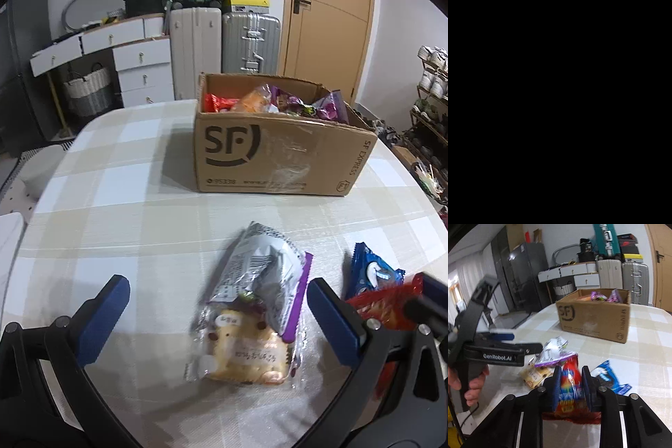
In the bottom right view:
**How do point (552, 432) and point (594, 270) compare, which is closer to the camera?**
Point (552, 432)

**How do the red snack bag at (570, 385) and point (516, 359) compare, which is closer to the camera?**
The red snack bag at (570, 385)

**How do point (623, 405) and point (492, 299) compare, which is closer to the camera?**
Point (623, 405)

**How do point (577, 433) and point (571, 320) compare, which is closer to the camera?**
Point (577, 433)

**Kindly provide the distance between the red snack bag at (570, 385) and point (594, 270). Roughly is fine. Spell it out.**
One hundred sixty-eight centimetres

